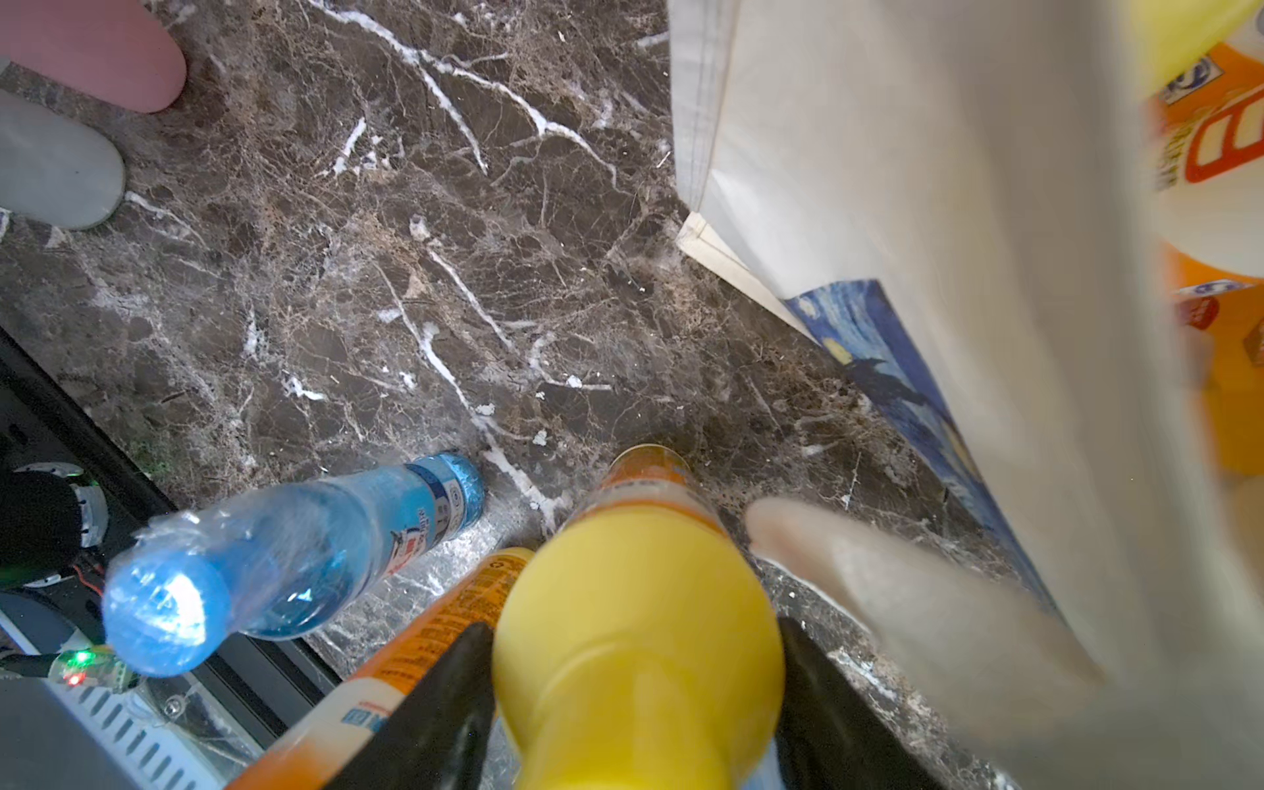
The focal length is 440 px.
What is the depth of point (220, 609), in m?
0.118
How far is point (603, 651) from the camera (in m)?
0.070
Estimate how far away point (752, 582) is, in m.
0.083
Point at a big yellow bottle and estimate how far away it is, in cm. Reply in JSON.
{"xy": [638, 665], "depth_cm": 6.8}
